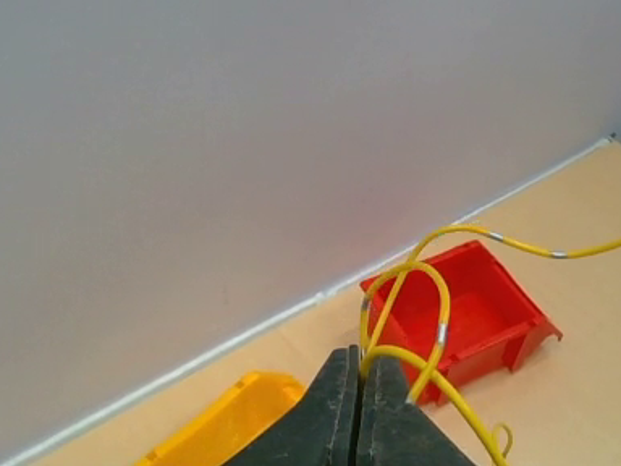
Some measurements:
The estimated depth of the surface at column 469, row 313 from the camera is 67.3cm.
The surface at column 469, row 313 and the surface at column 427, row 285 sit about 6.5cm from each other.
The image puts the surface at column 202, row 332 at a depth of 62.2cm.
